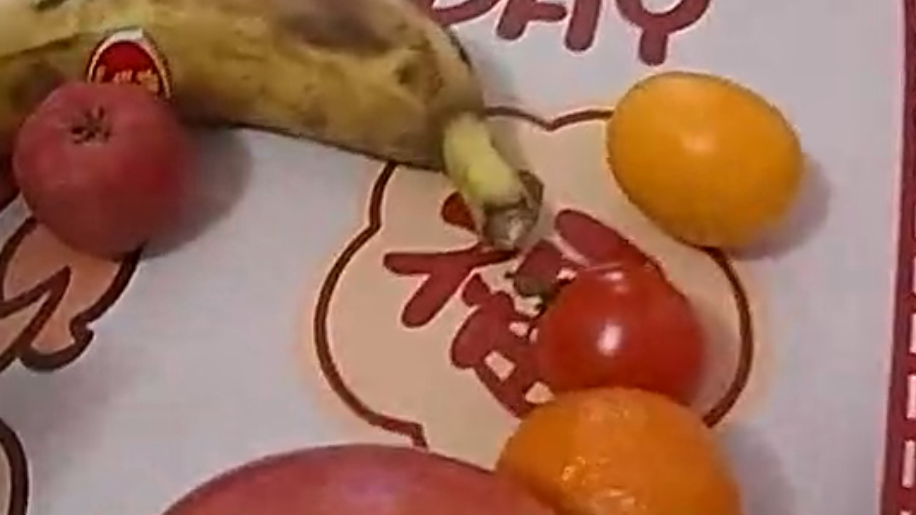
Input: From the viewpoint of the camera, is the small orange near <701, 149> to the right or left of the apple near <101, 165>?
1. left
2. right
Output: 2
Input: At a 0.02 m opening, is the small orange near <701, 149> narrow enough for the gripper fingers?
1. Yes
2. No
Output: 2
